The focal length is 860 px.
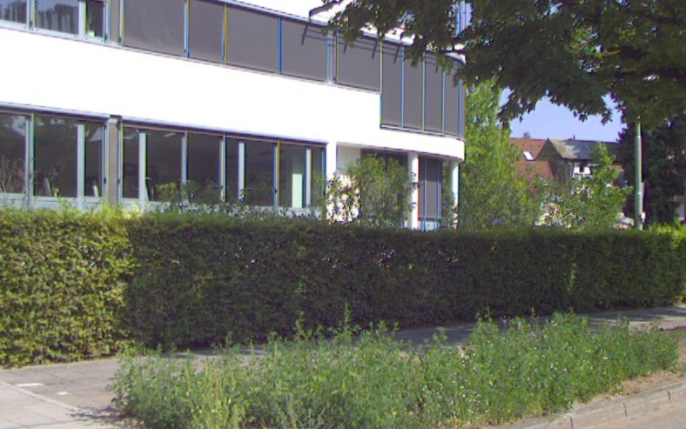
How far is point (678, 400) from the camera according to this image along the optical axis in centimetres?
918

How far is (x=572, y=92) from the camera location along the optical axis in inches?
450

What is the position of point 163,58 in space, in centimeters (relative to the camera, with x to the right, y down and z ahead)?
(-421, -350, 1996)

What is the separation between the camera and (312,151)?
2417cm

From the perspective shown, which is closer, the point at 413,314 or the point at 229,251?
the point at 229,251

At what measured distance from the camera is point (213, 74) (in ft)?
68.9

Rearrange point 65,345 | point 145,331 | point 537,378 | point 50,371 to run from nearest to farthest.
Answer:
point 537,378
point 50,371
point 65,345
point 145,331

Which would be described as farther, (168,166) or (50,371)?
(168,166)

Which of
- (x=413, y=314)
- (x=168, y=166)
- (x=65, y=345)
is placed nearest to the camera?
(x=65, y=345)

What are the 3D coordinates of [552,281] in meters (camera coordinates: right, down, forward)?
(3.96, 1.24, 17.05)

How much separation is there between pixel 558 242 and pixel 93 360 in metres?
10.1

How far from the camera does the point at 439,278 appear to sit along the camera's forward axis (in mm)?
14456

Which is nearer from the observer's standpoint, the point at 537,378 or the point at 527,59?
the point at 537,378

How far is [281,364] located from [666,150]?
5794cm

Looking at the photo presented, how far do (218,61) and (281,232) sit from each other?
1035cm

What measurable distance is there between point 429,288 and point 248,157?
11.8 m

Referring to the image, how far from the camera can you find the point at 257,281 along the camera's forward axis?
11.6 metres

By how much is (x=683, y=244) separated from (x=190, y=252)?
13676 millimetres

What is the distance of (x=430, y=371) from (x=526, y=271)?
8942mm

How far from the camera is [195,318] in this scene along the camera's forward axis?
35.5 ft

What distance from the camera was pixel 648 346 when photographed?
34.4 feet

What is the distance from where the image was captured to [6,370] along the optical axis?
28.9ft

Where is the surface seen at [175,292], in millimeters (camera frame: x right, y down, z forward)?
(-2109, 942, 10678)
